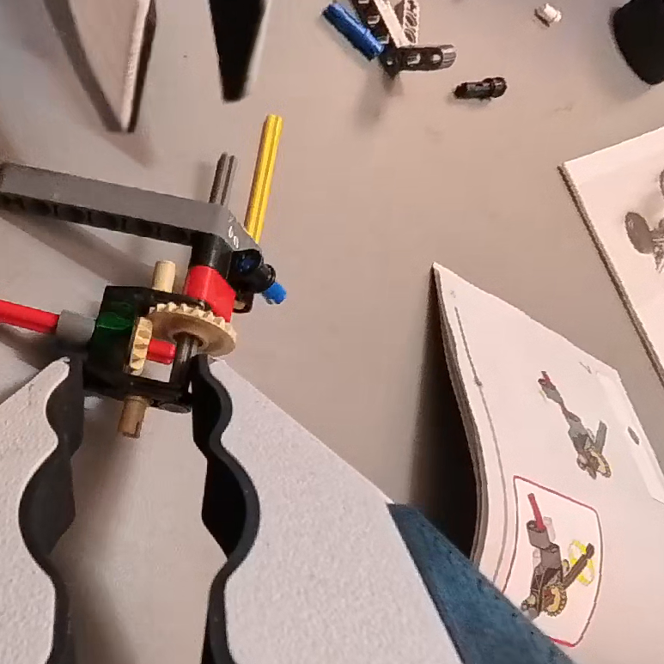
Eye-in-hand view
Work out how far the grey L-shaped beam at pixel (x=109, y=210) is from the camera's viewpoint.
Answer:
around 15.3cm
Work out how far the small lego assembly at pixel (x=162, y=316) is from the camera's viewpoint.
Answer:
around 14.3cm
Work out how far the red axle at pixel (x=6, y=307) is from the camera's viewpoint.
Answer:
around 13.8cm
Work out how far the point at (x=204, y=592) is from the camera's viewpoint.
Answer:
around 15.6cm
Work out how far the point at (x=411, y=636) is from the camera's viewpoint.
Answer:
around 7.6cm
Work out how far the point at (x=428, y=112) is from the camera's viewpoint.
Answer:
around 28.9cm
